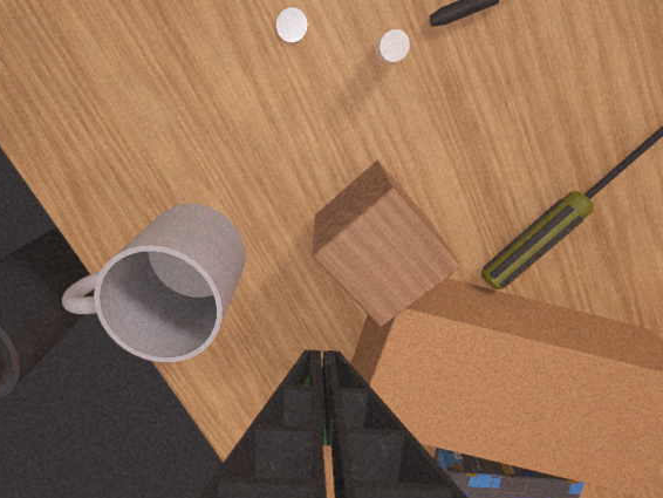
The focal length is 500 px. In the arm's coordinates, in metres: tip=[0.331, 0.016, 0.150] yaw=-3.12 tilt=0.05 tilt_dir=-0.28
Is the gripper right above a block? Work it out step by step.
Block: at (380, 245)
Spot straight below the gripper: (324, 203)
Error right in the image ≈ 0.029 m
Error up in the image ≈ 0.000 m
Image right, in the arm's axes = (cos(yaw), sin(yaw)) = (cos(-3.12), sin(-3.12)) = (-1.000, -0.022)
Image up, in the arm's axes = (-sin(yaw), cos(yaw)) = (0.022, -1.000)
Move = error right * image right + error up * image up = 0.029 * (-1.000, -0.022) + 0.000 * (0.022, -1.000) = (-0.029, -0.001) m
New position = tip + move = (0.331, 0.016) + (-0.029, -0.001) = (0.302, 0.015) m
Length of the move = sqrt((-0.029)^2 + (-0.001)^2) = 0.029 m
Lined up (within 0.02 m)? 0.029 >= 0.02, so no
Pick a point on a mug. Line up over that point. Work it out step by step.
Mug: at (164, 286)
Spot straight below the gripper: (324, 203)
Error right in the image ≈ -0.109 m
Error up in the image ≈ -0.065 m
Image right, in the arm's axes = (cos(yaw), sin(yaw)) = (cos(-3.12), sin(-3.12)) = (-1.000, -0.022)
Image up, in the arm's axes = (-sin(yaw), cos(yaw)) = (0.022, -1.000)
Move = error right * image right + error up * image up = -0.109 * (-1.000, -0.022) + (-0.065) * (0.022, -1.000) = (0.108, 0.067) m
New position = tip + move = (0.331, 0.016) + (0.108, 0.067) = (0.439, 0.083) m
Length of the move = sqrt(0.108^2 + 0.067^2) = 0.127 m
Lined up before moving (within 0.02 m)? 0.127 >= 0.02, so no
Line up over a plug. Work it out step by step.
Plug: at (458, 11)
Spot straight below the gripper: (324, 203)
Error right in the image ≈ 0.067 m
Error up in the image ≈ 0.113 m
Image right, in the arm's axes = (cos(yaw), sin(yaw)) = (cos(-3.12), sin(-3.12)) = (-1.000, -0.022)
Image up, in the arm's axes = (-sin(yaw), cos(yaw)) = (0.022, -1.000)
Move = error right * image right + error up * image up = 0.067 * (-1.000, -0.022) + 0.113 * (0.022, -1.000) = (-0.065, -0.114) m
New position = tip + move = (0.331, 0.016) + (-0.065, -0.114) = (0.266, -0.098) m
Length of the move = sqrt((-0.065)^2 + (-0.114)^2) = 0.131 m
Lined up before moving (within 0.02 m)? 0.131 >= 0.02, so no
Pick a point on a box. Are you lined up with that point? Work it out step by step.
Box: at (521, 383)
Spot straight below the gripper: (324, 203)
Error right in the image ≈ 0.122 m
Error up in the image ≈ -0.085 m
Image right, in the arm's axes = (cos(yaw), sin(yaw)) = (cos(-3.12), sin(-3.12)) = (-1.000, -0.022)
Image up, in the arm's axes = (-sin(yaw), cos(yaw)) = (0.022, -1.000)
Move = error right * image right + error up * image up = 0.122 * (-1.000, -0.022) + (-0.085) * (0.022, -1.000) = (-0.124, 0.082) m
New position = tip + move = (0.331, 0.016) + (-0.124, 0.082) = (0.207, 0.098) m
Length of the move = sqrt((-0.124)^2 + 0.082^2) = 0.149 m
Lined up (within 0.02 m)? 0.149 >= 0.02, so no
